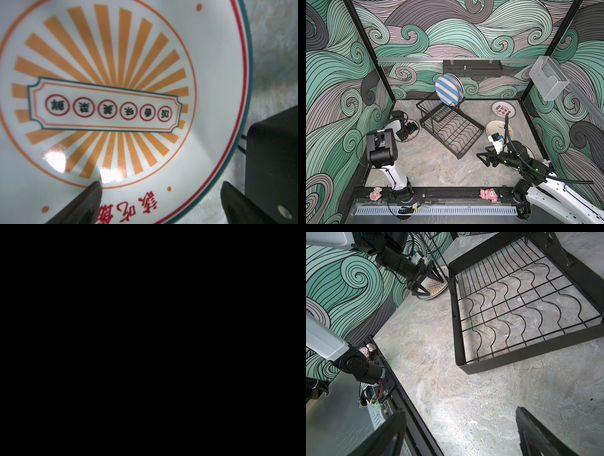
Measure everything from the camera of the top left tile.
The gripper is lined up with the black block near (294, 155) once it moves 9.4 centimeters to the right and 2.5 centimeters up.
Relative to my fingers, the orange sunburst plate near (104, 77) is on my left.
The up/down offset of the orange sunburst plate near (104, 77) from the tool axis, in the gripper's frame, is 7.0 centimeters up.
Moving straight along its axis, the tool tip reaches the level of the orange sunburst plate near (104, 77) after 2.9 centimeters.
